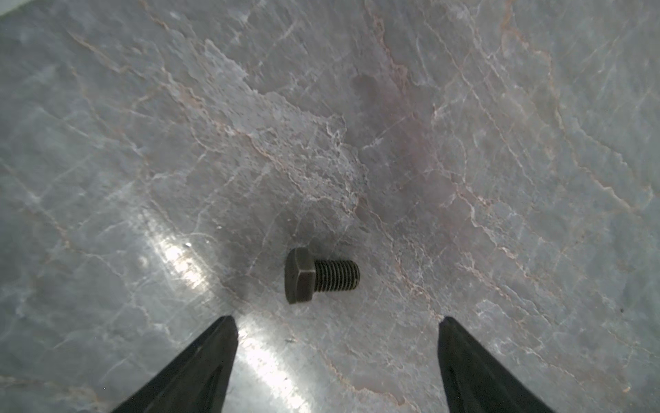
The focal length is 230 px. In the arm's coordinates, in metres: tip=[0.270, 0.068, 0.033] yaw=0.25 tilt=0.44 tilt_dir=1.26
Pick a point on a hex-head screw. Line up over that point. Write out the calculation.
Hex-head screw: pixel (310, 274)
Going straight down, the gripper lands at: (319, 298)
Offset right in the picture ≈ -0.008 m
Offset up in the picture ≈ 0.022 m
Picture right, in the arm's axes = (cos(yaw), sin(yaw)) = (cos(0.25), sin(0.25)) = (0.969, 0.247)
Picture up, in the arm's axes = (-sin(yaw), cos(yaw)) = (-0.247, 0.969)
Move = offset right · picture right + offset up · picture up = -0.008 · (0.969, 0.247) + 0.022 · (-0.247, 0.969) = (-0.013, 0.019) m
Target = tip + move = (0.270, 0.068) + (-0.013, 0.019) = (0.257, 0.087) m
Distance to move = √((-0.013)² + 0.019²) = 0.023 m
Lined up already (within 0.02 m)? 0.023 ≥ 0.02, so no
